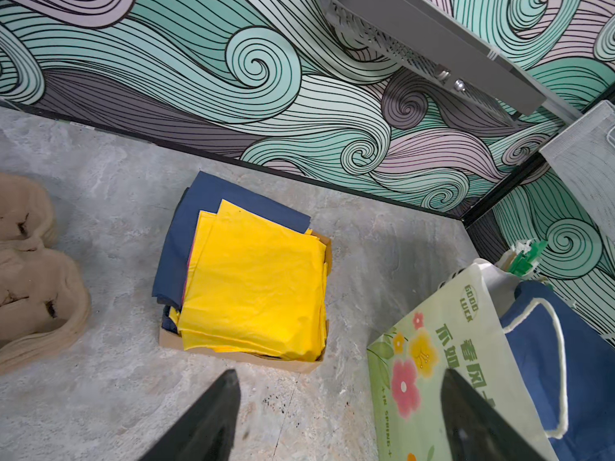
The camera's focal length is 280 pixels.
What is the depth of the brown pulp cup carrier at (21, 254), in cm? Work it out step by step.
Actual size ≈ 20.9 cm
Endpoints: (21, 177), (21, 366)
Size in pixels = 366 − 177 = 189 px
Distance from the camera = focal length × actual size ÷ size in pixels = 280 × 20.9 ÷ 189 = 31.0 cm
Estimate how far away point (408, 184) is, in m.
0.81
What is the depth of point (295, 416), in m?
0.38
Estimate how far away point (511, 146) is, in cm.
76.9
